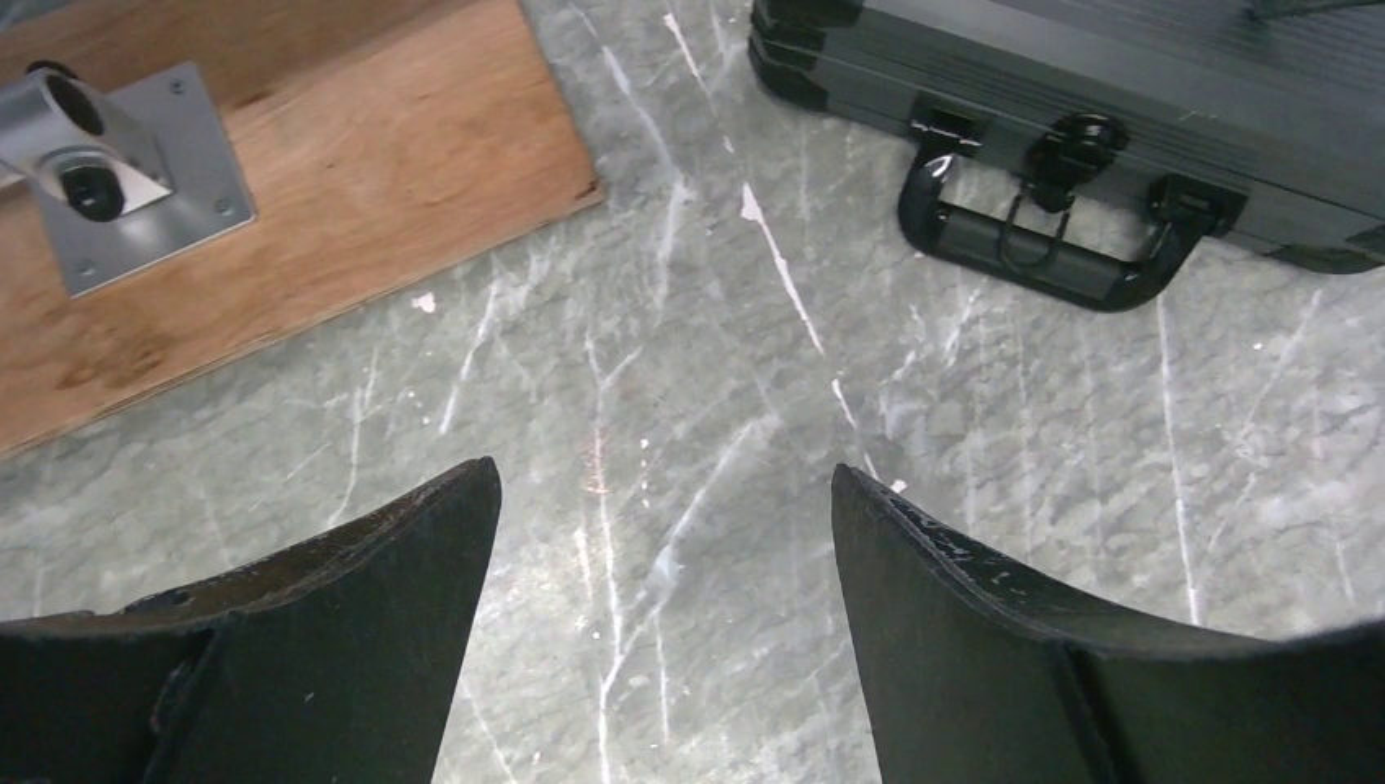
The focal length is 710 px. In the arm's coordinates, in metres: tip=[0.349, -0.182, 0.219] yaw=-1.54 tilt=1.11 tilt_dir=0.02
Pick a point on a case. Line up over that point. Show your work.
Case: at (1189, 110)
Spot straight below the gripper: (672, 522)
Error right in the image ≈ 0.209 m
Error up in the image ≈ 0.164 m
Image right, in the arm's axes = (cos(yaw), sin(yaw)) = (cos(-1.54), sin(-1.54)) = (0.031, -1.000)
Image up, in the arm's axes = (-sin(yaw), cos(yaw)) = (1.000, 0.031)
Move = error right × image right + error up × image up = 0.209 × (0.031, -1.000) + 0.164 × (1.000, 0.031) = (0.170, -0.204) m
Target = tip + move = (0.349, -0.182) + (0.170, -0.204) = (0.519, -0.386) m
Distance to move = √(0.170² + (-0.204)²) = 0.266 m
Lined up before moving (within 0.02 m)? 0.266 ≥ 0.02, so no
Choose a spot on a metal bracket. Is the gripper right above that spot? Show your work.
Metal bracket: at (123, 155)
Spot straight below the gripper: (672, 522)
Error right in the image ≈ -0.261 m
Error up in the image ≈ 0.163 m
Image right, in the arm's axes = (cos(yaw), sin(yaw)) = (cos(-1.54), sin(-1.54)) = (0.031, -1.000)
Image up, in the arm's axes = (-sin(yaw), cos(yaw)) = (1.000, 0.031)
Move = error right × image right + error up × image up = -0.261 × (0.031, -1.000) + 0.163 × (1.000, 0.031) = (0.155, 0.266) m
Target = tip + move = (0.349, -0.182) + (0.155, 0.266) = (0.504, 0.084) m
Distance to move = √(0.155² + 0.266²) = 0.308 m
Lined up (within 0.02 m)? 0.308 ≥ 0.02, so no
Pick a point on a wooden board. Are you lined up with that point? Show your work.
Wooden board: at (410, 151)
Spot straight below the gripper: (672, 522)
Error right in the image ≈ -0.140 m
Error up in the image ≈ 0.188 m
Image right, in the arm's axes = (cos(yaw), sin(yaw)) = (cos(-1.54), sin(-1.54)) = (0.031, -1.000)
Image up, in the arm's axes = (-sin(yaw), cos(yaw)) = (1.000, 0.031)
Move = error right × image right + error up × image up = -0.140 × (0.031, -1.000) + 0.188 × (1.000, 0.031) = (0.184, 0.146) m
Target = tip + move = (0.349, -0.182) + (0.184, 0.146) = (0.533, -0.036) m
Distance to move = √(0.184² + 0.146²) = 0.235 m
Lined up (within 0.02 m)? 0.235 ≥ 0.02, so no
